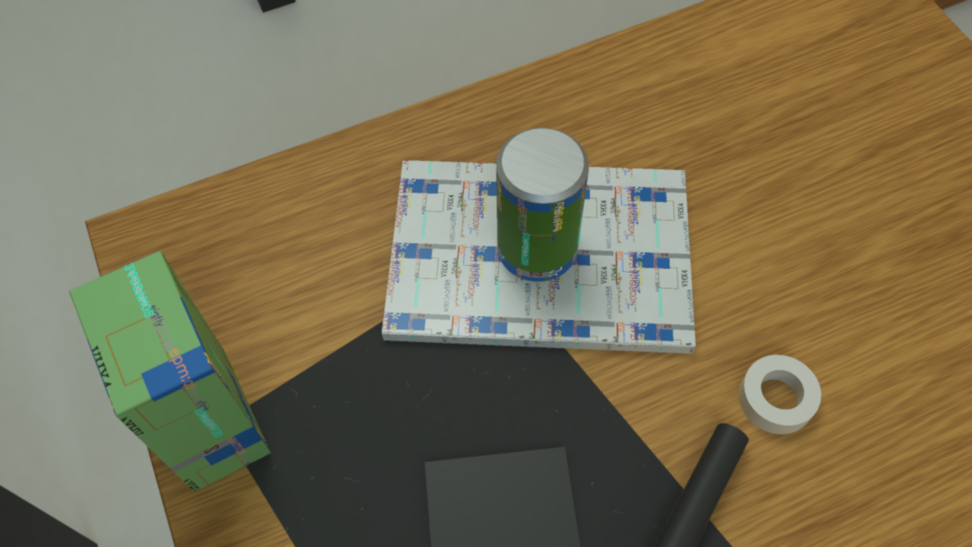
If I'm looking through this camera, how far away is the book at [571, 310] (metres)? Number only. 0.730
Okay, the box at [168, 371] versus the spot at [458, 269]: which one's closer to the camera? box at [168, 371]
what depth is the can at [540, 203] at
[metres] Number only. 0.639
Where along the depth axis is the spot at [225, 469], counting from the camera (metres)? Number only. 0.672
Say how far the spot at [415, 304] is from the box at [168, 371]. [metres] Number only. 0.231
depth from camera for the spot at [239, 467]
[metres] Number only. 0.681
